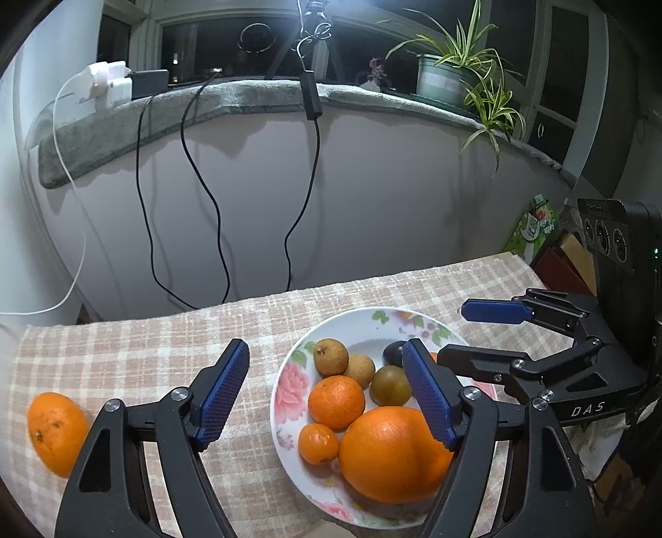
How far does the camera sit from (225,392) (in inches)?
3.29

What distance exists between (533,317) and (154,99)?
0.443 m

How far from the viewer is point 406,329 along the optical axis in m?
0.214

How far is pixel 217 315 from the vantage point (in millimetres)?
230

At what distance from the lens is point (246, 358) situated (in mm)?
112

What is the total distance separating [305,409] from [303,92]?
1.107ft

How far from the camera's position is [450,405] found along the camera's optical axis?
6.7 centimetres

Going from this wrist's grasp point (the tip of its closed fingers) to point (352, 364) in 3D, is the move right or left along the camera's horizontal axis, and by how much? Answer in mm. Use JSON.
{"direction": "right", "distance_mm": 19}

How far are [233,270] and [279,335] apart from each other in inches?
10.02

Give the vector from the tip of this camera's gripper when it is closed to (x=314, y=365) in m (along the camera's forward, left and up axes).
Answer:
(0.053, 0.009, -0.033)

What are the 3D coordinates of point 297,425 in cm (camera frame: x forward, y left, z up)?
(14.7, 1.9, -9.9)

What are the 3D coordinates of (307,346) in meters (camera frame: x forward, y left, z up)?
(0.187, 0.014, -0.054)

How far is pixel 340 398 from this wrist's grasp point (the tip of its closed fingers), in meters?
0.046

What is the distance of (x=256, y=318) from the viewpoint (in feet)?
0.769

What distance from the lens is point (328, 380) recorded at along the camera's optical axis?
0.159 metres

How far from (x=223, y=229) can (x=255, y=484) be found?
1.142 feet

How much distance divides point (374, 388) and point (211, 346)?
0.143m

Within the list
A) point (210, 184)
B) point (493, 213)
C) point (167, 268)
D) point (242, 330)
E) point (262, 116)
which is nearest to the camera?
point (242, 330)

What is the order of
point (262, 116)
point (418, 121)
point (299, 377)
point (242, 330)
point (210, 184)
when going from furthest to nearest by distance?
point (418, 121), point (210, 184), point (262, 116), point (242, 330), point (299, 377)

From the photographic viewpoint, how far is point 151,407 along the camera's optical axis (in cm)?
6.5

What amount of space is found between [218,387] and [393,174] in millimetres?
422

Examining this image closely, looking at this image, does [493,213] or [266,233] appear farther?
[493,213]

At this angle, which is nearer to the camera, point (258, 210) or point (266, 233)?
point (258, 210)

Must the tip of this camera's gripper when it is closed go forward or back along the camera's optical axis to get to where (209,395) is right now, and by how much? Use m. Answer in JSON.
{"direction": "back", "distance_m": 0.056}

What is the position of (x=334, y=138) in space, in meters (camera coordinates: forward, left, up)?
(0.332, -0.012, 0.198)

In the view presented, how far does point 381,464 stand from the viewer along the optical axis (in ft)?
0.337

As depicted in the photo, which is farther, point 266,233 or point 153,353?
point 266,233
